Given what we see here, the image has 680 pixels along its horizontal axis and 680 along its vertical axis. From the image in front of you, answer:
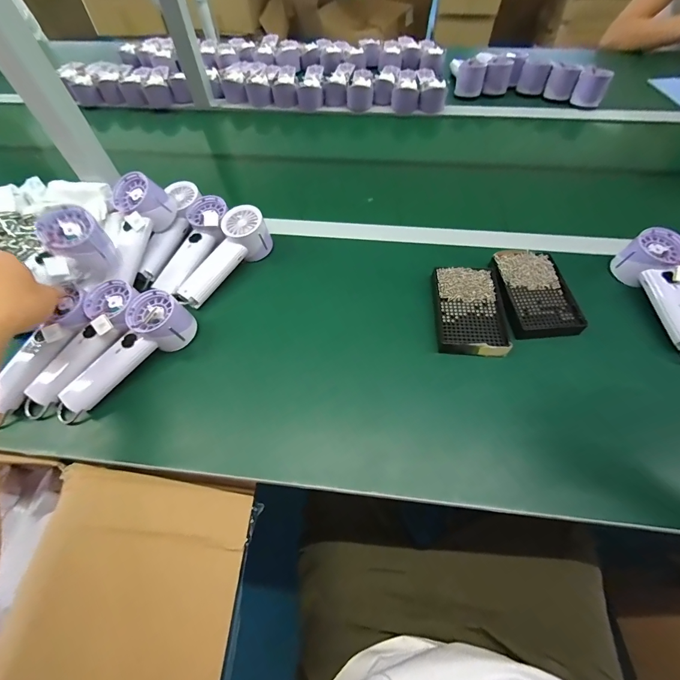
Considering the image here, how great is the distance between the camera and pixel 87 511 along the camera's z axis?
370mm

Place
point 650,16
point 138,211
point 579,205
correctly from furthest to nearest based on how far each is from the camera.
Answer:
point 650,16, point 579,205, point 138,211

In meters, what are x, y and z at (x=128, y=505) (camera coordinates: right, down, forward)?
(-0.243, 0.190, 0.385)

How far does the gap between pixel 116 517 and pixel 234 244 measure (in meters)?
0.382

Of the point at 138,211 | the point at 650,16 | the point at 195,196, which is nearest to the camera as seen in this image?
the point at 138,211

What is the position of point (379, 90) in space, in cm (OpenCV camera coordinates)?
(9.7, -60.7, 81.5)

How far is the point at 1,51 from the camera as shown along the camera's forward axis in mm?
392

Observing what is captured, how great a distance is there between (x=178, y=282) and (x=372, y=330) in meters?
0.315

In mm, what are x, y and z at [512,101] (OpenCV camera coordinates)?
(445, -616, 865)

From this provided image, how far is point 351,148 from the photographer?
3.014 ft

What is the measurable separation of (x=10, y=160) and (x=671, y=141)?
2.477 meters

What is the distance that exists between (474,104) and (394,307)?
2.265 ft

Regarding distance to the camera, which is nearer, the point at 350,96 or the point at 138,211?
the point at 138,211

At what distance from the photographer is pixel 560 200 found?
31.02 inches

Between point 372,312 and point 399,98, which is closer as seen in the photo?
point 372,312

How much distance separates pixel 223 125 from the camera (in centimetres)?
89.2

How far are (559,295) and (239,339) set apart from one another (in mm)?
494

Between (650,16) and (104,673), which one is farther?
(650,16)

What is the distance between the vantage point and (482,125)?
0.939 m

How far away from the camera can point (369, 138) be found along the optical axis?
89.3 centimetres

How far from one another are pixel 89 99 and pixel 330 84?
62.1 centimetres

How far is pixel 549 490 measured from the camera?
45.1 centimetres

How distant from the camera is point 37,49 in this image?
0.411 meters
